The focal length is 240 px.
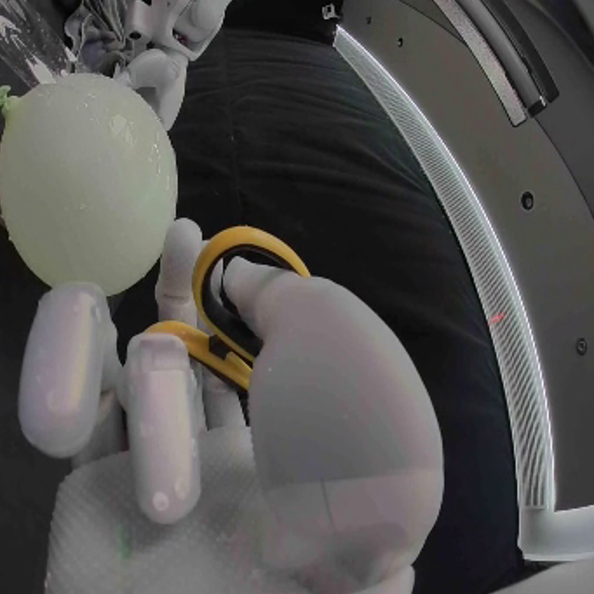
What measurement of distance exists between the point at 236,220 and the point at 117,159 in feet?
2.373

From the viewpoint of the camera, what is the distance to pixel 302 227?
3.001 feet

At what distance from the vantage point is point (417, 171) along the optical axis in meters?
1.479

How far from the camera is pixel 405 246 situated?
112.1cm

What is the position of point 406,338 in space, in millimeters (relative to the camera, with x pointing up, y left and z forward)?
(-132, -460, 934)

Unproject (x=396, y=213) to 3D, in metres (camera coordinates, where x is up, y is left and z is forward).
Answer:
(0.353, -0.535, 1.192)

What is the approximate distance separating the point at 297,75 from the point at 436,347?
166.0 cm

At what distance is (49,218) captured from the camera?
9.1cm

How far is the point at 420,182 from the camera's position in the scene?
1.437m

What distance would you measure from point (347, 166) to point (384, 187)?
9.09 inches

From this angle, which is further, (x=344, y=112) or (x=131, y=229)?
(x=344, y=112)

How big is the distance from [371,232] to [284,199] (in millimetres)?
418

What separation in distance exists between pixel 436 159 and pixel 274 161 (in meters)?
1.155

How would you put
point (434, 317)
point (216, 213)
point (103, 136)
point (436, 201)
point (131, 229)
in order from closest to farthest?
point (103, 136)
point (131, 229)
point (216, 213)
point (434, 317)
point (436, 201)

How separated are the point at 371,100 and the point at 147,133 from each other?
2158 mm

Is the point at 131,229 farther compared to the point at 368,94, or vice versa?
the point at 368,94

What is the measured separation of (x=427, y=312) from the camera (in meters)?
1.032

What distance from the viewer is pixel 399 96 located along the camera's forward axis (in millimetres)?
1544

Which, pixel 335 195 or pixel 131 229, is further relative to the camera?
pixel 335 195

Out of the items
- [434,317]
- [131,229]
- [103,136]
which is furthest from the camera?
[434,317]

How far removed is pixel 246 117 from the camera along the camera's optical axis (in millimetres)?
1076

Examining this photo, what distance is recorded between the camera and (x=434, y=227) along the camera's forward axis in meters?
1.296

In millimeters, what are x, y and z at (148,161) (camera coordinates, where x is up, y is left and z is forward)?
(83, 104, 138)
